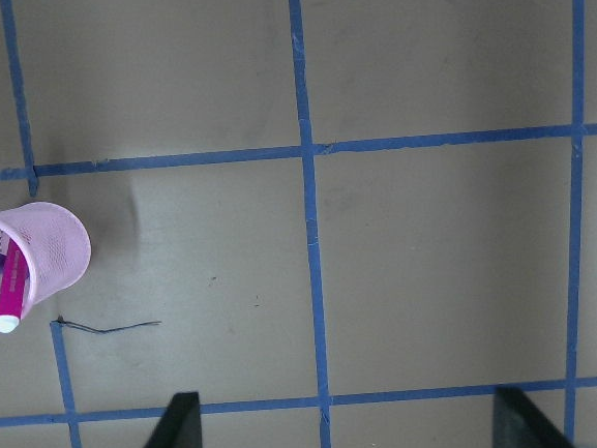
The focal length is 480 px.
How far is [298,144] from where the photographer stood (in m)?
0.425

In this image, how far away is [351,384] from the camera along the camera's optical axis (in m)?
0.461

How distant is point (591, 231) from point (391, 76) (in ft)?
0.756

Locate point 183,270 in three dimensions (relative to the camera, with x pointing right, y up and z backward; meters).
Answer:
(-0.106, -0.043, -0.446)

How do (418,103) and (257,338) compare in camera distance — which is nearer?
(418,103)

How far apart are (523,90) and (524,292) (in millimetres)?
182

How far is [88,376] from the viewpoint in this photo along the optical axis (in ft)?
1.525

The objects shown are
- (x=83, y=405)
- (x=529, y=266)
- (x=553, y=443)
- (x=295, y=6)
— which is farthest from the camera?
(x=83, y=405)

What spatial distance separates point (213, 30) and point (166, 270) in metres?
0.216

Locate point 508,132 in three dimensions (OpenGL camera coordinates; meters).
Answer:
(0.184, 0.080, -0.420)

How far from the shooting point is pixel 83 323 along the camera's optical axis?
1.496ft

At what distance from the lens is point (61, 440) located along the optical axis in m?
0.477

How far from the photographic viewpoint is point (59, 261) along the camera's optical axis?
380mm

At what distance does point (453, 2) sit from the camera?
40.3 cm

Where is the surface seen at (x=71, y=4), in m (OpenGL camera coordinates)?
(-0.191, 0.185, -0.409)

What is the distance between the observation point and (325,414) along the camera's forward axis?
1.531 ft

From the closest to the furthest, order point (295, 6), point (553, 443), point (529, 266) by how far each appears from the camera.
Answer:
point (553, 443) < point (295, 6) < point (529, 266)

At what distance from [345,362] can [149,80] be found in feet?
1.022

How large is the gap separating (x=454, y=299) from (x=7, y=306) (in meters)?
0.366

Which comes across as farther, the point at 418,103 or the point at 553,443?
the point at 418,103

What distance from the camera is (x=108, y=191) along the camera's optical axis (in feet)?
1.426

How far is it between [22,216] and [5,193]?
88 millimetres

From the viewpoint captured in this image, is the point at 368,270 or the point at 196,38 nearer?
the point at 196,38
